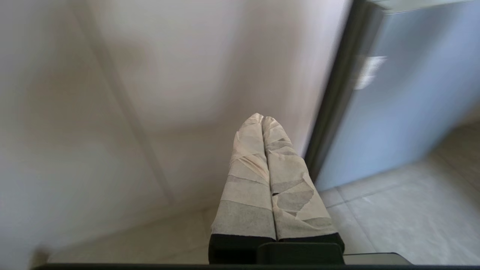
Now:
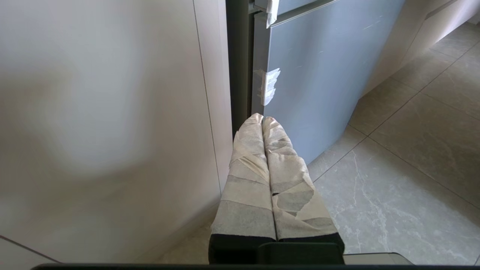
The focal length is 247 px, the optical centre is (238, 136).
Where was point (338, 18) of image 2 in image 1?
[462, 21]
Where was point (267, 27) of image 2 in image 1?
[385, 13]
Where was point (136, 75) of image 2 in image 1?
[263, 32]
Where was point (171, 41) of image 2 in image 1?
[299, 10]
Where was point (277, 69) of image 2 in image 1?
[382, 57]
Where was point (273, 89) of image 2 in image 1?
[372, 76]
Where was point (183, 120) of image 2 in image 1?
[281, 84]
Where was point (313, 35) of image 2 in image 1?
[428, 33]
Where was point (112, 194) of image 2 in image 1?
[208, 129]
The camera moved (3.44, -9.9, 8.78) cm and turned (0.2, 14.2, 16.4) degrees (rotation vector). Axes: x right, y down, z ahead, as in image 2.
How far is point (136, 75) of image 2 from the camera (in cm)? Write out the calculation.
In image 1: (263, 32)
Lens distortion: small
With the camera's turn undone = (263, 32) rotated by (-0.2, -14.2, -16.4) degrees = (171, 37)
Shift in y = 37 − 75 = -38 px
Pixels from centre = 37 − 136 = -99 px
Depth = (focal length × move down − pixels from centre × move ahead) / shift = (247 × (-9.9) − (-99) × 8.78) / (-38) = (-2445.3 − (-869.22)) / (-38) = -1576.08 / (-38) = 41.5 cm
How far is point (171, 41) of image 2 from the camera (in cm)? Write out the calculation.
In image 1: (299, 10)
Lens distortion: small
With the camera's turn undone = (299, 10) rotated by (-0.2, -14.2, -16.4) degrees = (200, 9)
Shift in y = 9 − 41 = -32 px
Pixels from centre = 9 − 136 = -127 px
Depth = (focal length × move down − pixels from centre × move ahead) / shift = (247 × (-9.9) − (-127) × 8.78) / (-32) = (-2445.3 − (-1115.06)) / (-32) = -1330.24 / (-32) = 41.6 cm
